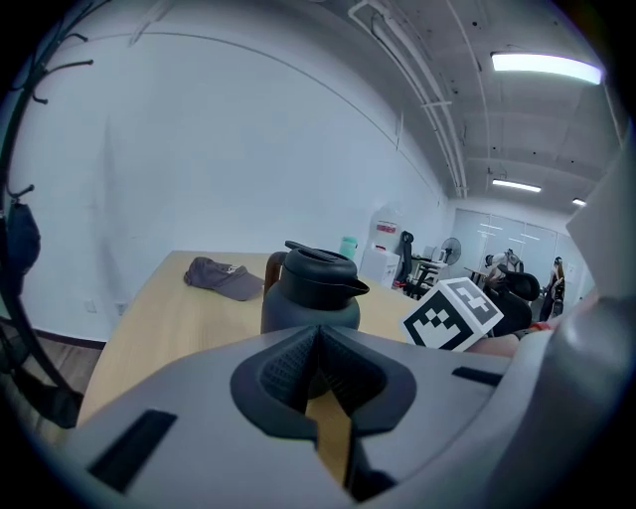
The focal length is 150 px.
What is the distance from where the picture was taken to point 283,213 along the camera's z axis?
1.01 meters

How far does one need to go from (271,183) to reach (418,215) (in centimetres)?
244.0

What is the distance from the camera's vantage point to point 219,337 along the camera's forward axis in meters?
0.27

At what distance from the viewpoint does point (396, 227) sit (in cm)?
143.7

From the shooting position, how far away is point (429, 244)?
9.699ft

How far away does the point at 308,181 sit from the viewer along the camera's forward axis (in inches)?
41.37

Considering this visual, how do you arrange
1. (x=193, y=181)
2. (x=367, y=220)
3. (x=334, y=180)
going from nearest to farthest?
1. (x=193, y=181)
2. (x=334, y=180)
3. (x=367, y=220)

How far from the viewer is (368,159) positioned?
1.31 metres

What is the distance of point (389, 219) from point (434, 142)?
2.56 m

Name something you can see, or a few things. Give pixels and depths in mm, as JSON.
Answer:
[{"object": "kettle", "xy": [313, 287], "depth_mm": 156}]

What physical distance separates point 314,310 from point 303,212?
101.0cm

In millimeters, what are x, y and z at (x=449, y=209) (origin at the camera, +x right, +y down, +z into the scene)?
(3780, -1229, 3439)

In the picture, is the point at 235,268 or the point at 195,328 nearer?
the point at 195,328

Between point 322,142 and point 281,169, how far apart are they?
41.3 centimetres

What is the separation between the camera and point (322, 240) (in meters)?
1.27

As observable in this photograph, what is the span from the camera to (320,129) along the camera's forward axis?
3.196 ft

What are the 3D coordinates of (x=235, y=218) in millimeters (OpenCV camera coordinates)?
(-505, -207, 847)

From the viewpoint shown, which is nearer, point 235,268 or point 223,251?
point 235,268
